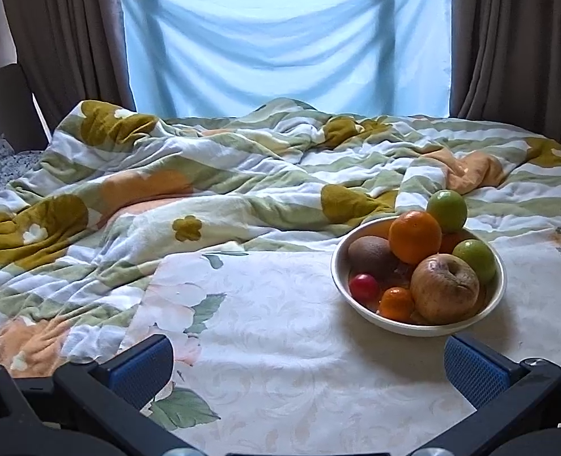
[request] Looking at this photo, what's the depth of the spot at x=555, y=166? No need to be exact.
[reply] ~101 cm
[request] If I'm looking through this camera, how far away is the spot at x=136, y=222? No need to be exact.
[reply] ~90 cm
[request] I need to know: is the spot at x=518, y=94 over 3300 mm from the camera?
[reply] Nope
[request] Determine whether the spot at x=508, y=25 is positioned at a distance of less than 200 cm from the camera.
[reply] Yep
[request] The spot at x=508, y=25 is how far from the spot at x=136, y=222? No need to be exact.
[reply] ~135 cm
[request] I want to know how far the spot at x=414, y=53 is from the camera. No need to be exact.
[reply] ~150 cm
